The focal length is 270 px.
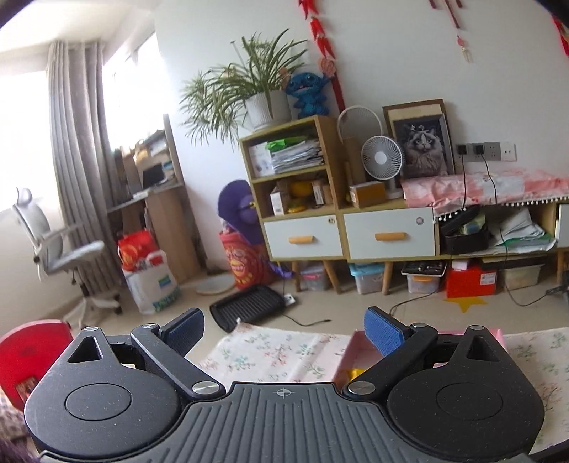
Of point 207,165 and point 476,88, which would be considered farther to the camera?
point 207,165

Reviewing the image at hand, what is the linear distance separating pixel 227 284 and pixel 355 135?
3.771 feet

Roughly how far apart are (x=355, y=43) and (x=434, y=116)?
0.52m

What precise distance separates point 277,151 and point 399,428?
1.14 m

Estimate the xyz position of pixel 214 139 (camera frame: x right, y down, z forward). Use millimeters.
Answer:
(-439, -663, 1520)

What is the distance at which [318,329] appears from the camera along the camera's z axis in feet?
3.39

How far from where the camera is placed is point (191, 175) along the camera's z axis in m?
1.75

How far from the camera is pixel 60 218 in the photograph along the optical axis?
1638 millimetres

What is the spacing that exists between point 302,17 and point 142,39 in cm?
157.1

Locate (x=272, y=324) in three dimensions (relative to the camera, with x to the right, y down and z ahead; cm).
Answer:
(-5.5, 34.7, 114.2)

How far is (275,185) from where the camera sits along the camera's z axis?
4.177 ft

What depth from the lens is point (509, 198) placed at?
0.71 metres

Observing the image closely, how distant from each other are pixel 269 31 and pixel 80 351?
162.2 centimetres

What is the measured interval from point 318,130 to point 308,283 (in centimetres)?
73.7

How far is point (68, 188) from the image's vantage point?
1637 millimetres

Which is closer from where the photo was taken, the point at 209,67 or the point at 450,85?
the point at 450,85

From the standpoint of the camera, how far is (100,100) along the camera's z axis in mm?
1810

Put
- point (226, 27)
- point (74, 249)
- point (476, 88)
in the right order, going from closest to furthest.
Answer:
point (476, 88) → point (226, 27) → point (74, 249)

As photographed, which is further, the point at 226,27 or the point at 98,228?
the point at 98,228

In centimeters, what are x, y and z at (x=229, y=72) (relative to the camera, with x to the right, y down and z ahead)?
(-27.5, -84.7, 108.1)

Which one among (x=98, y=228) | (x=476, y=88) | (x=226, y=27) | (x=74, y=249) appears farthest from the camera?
(x=98, y=228)

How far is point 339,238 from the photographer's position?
1.10 metres

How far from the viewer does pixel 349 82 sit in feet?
3.55
